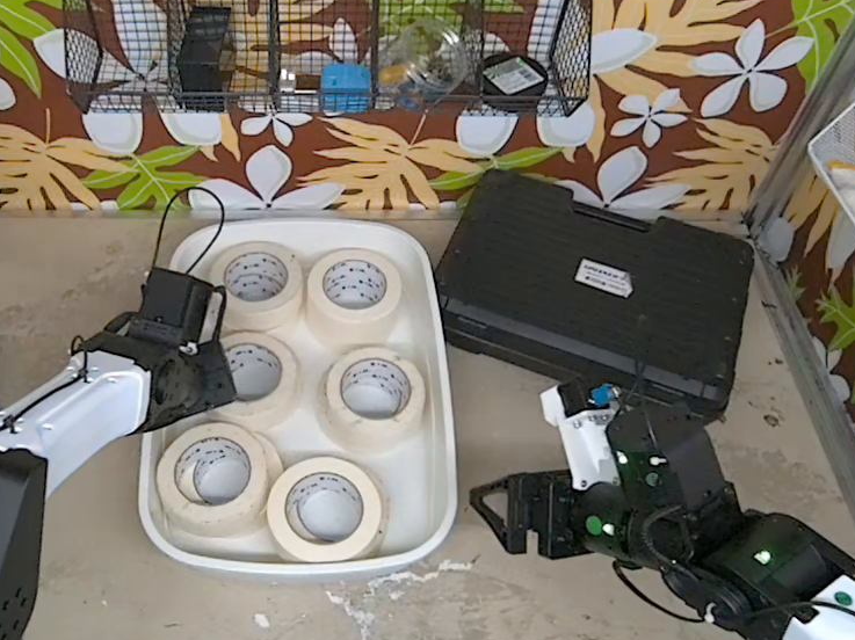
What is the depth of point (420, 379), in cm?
98.0
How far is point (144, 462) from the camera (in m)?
0.885
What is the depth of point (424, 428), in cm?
98.1
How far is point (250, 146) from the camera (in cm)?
118.9
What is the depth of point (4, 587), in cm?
48.4
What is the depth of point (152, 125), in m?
1.158
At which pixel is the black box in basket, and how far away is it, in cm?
(204, 36), 101.8 cm
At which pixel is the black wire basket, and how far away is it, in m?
(190, 35), 1.015 m
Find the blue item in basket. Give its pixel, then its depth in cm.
(347, 87), 96.9 cm
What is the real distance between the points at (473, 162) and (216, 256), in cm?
39.2
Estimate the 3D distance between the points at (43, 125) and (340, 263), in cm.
45.5
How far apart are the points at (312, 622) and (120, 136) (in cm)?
69.3
